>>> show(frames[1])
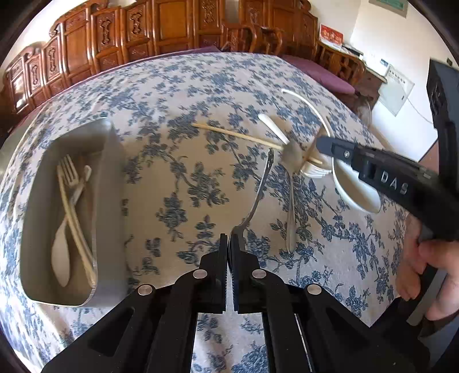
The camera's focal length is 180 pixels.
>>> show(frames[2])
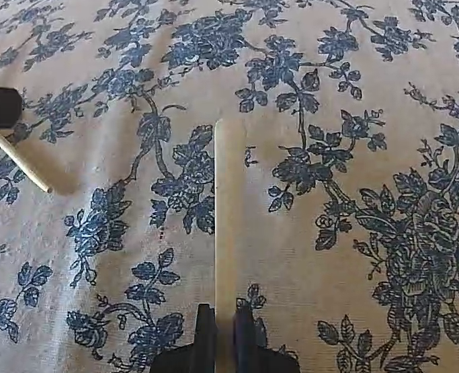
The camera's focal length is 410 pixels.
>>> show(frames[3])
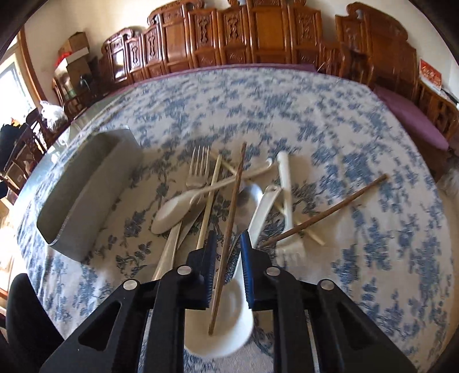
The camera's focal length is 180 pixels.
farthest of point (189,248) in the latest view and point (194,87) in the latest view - point (194,87) in the latest view
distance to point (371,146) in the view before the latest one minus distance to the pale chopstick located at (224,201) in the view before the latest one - 1.3 inches
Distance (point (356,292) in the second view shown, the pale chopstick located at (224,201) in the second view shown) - 2.3 inches
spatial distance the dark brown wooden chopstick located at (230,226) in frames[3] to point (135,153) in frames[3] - 7.2 inches
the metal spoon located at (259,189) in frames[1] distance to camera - 7.4 inches
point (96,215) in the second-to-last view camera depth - 6.7 inches
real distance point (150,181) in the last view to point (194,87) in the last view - 13.9 inches
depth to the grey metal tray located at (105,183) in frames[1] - 5.1 inches
